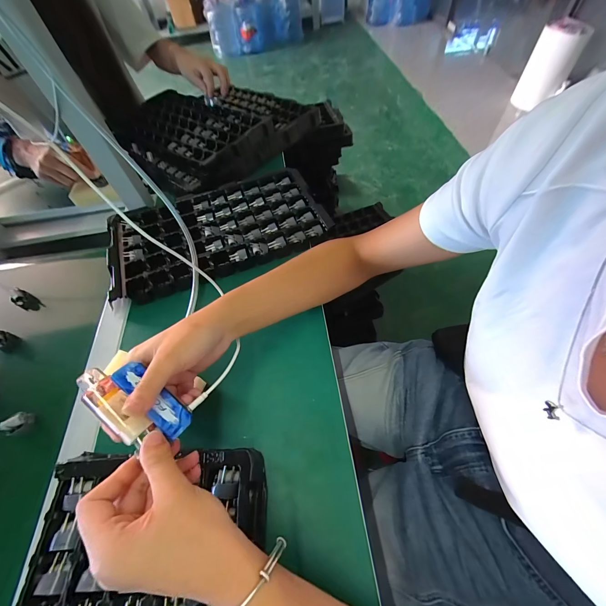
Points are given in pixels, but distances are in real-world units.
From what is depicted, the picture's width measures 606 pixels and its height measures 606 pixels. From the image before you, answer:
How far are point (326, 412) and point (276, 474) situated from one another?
8.7 cm

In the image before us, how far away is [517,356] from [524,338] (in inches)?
0.76

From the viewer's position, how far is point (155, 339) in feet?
0.92

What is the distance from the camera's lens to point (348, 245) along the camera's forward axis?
396 mm

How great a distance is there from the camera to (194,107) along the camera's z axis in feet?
2.27

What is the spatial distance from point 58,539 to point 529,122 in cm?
53.5

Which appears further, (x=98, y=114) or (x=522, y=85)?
(x=522, y=85)

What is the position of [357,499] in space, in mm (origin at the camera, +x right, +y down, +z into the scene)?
(59, 211, 302)

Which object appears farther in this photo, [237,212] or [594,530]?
[237,212]

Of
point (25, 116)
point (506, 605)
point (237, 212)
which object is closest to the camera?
point (506, 605)

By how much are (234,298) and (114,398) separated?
0.14m

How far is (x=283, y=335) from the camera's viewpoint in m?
0.40

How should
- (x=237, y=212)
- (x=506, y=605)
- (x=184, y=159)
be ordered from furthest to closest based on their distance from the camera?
(x=184, y=159), (x=237, y=212), (x=506, y=605)

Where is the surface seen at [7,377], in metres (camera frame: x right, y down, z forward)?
(-0.436, 0.110, 0.416)

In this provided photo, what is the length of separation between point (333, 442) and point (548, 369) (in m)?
0.22

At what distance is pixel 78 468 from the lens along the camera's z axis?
29.5 centimetres

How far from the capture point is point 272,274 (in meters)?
0.35

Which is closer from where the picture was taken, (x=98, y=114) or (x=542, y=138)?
(x=542, y=138)

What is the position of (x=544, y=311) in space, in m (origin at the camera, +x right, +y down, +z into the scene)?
(0.187, 0.007, 0.218)

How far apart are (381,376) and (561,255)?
0.34 meters

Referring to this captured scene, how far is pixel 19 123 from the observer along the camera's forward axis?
0.70m

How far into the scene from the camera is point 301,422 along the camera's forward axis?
33.7 cm

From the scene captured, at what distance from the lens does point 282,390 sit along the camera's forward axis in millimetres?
358
